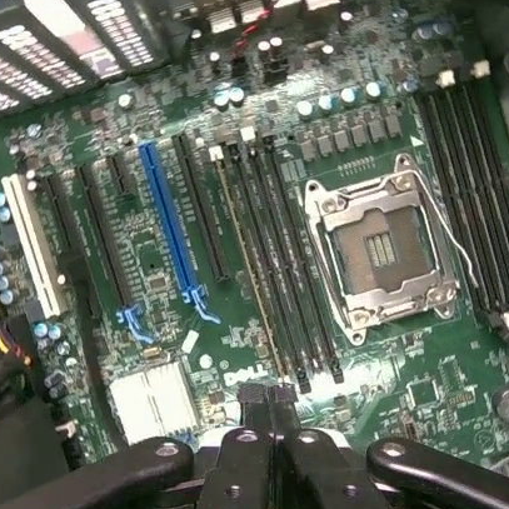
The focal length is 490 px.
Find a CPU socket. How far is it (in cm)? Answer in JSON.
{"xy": [378, 230], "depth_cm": 29.3}
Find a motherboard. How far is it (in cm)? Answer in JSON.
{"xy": [289, 206], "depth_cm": 29.3}
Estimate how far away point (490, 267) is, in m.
0.292
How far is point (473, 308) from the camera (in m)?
0.296
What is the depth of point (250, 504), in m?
0.079
